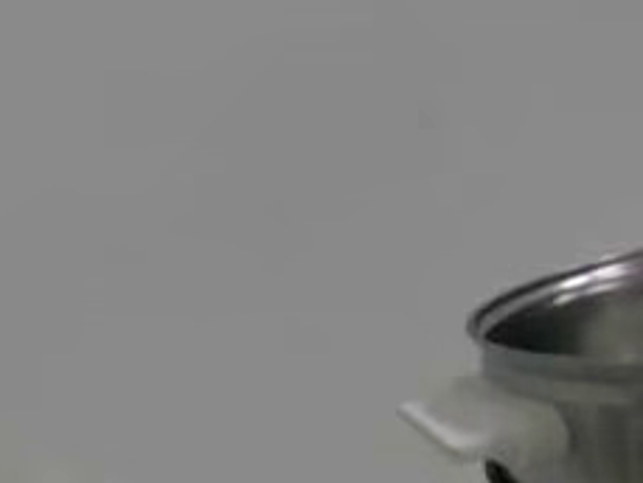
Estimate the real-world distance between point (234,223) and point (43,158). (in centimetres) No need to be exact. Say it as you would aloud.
Fifteen centimetres
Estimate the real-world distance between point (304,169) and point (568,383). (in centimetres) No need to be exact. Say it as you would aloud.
Thirty-six centimetres
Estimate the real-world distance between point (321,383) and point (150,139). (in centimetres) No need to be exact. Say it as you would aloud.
Twenty-two centimetres
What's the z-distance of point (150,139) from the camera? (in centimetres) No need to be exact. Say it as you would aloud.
Sixty-six centimetres
